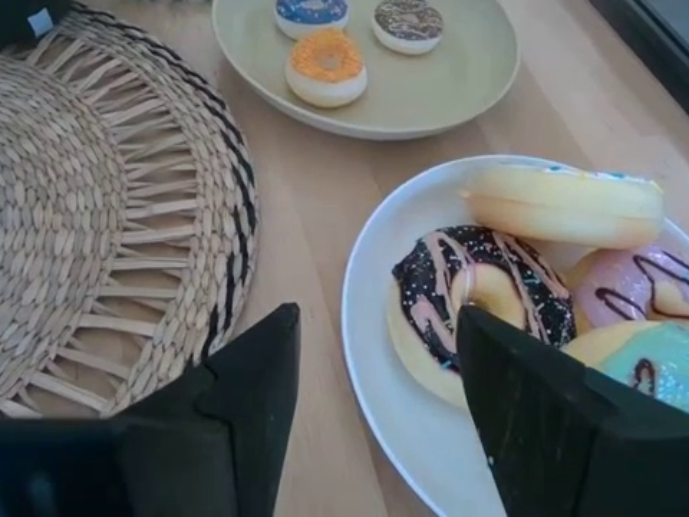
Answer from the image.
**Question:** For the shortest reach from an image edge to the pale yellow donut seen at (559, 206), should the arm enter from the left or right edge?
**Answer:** right

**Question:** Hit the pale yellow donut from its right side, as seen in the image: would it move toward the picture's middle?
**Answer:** yes

